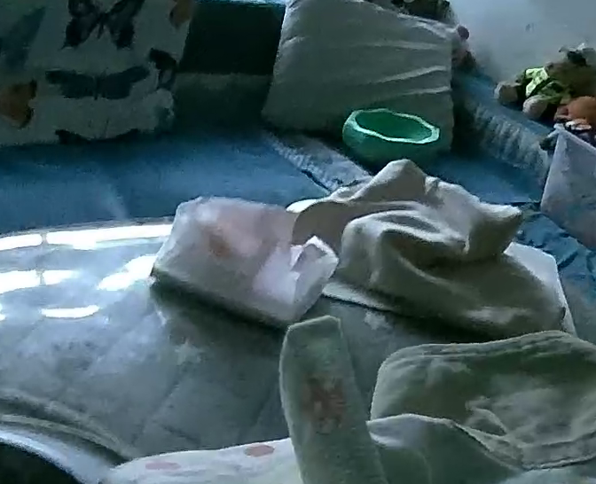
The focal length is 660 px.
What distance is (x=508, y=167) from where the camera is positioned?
1.908 meters

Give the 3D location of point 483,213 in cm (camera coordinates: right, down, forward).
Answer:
(16.4, -2.9, 57.8)

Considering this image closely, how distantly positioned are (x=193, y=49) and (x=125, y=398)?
1614mm

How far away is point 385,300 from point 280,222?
129 mm

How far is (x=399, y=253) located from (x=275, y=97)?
144.3 centimetres

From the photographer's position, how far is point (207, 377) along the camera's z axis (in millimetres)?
421

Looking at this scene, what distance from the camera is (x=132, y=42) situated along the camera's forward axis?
169.9 cm

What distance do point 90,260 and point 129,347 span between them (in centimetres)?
12.0

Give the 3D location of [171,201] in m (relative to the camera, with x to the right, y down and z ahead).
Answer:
(-0.270, -0.094, 1.407)

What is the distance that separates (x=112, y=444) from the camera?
35.4cm

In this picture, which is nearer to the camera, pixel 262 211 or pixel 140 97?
pixel 262 211

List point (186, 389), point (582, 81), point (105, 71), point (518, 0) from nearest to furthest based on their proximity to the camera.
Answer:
point (186, 389), point (105, 71), point (582, 81), point (518, 0)

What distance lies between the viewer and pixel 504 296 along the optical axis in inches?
21.52

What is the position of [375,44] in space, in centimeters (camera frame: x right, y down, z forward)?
(21.9, -61.9, 197.5)

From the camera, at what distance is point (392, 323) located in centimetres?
51.6

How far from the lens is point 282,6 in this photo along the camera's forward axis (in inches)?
76.44

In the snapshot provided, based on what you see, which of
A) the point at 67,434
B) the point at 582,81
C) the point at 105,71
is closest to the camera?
the point at 67,434

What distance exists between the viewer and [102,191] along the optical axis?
1404 millimetres

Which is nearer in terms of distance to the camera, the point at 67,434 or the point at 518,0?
the point at 67,434

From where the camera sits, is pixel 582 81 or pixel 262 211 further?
pixel 582 81

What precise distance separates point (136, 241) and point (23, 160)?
110.5 centimetres

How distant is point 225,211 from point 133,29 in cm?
138.0

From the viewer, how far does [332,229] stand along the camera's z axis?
584 mm
